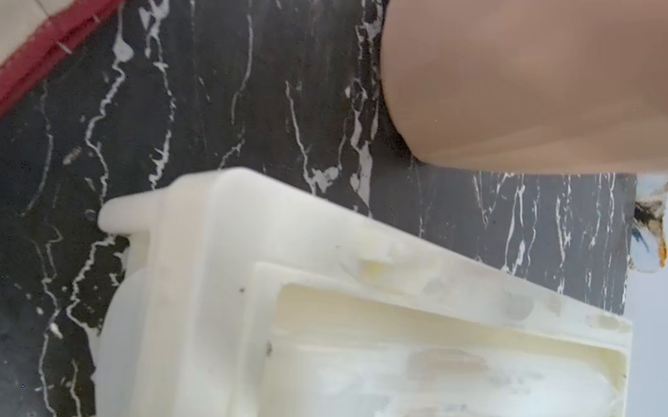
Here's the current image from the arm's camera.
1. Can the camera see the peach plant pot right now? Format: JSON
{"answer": true}
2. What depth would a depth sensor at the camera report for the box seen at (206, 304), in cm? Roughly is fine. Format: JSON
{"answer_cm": 8}
